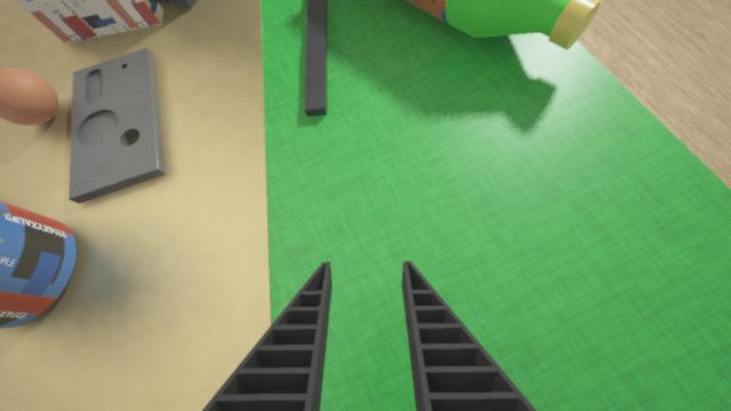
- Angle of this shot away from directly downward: 23 degrees
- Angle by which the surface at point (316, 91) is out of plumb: 90 degrees
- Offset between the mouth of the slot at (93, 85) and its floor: 0.3 cm
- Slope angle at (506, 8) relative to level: 74 degrees
